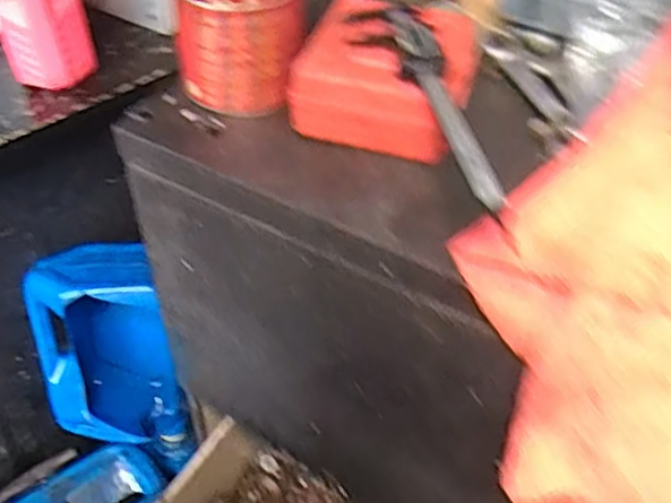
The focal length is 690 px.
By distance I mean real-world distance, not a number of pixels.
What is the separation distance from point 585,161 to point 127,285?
0.693 m

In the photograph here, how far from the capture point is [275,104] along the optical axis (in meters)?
0.538

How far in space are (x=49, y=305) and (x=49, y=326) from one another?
53mm

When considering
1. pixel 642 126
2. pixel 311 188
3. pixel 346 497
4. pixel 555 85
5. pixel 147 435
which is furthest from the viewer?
pixel 147 435

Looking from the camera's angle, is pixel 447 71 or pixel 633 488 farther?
pixel 447 71

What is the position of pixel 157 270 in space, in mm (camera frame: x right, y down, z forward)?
(-164, 18, 630)

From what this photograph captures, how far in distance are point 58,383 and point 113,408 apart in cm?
15.8

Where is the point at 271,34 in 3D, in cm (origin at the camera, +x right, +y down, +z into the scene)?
(-4.7, -15.6, 49.1)

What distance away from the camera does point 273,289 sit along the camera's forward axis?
55.4 cm

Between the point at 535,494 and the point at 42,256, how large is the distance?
78.3cm

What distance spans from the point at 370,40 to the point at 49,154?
495 millimetres

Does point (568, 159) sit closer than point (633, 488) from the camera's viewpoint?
No

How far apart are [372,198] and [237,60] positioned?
0.149m

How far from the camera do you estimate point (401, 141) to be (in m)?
0.483

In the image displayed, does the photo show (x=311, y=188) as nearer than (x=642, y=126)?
No

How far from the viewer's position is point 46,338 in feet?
3.214

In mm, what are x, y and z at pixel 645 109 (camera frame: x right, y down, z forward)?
(187, -87, 434)

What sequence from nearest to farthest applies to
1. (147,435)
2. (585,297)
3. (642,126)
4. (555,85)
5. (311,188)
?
(585,297) → (642,126) → (311,188) → (555,85) → (147,435)

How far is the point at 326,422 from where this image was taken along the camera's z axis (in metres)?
0.649

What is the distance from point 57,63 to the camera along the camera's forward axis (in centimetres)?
89.8

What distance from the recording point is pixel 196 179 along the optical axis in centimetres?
50.4

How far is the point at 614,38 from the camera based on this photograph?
55.4 cm

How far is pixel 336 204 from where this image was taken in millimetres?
466
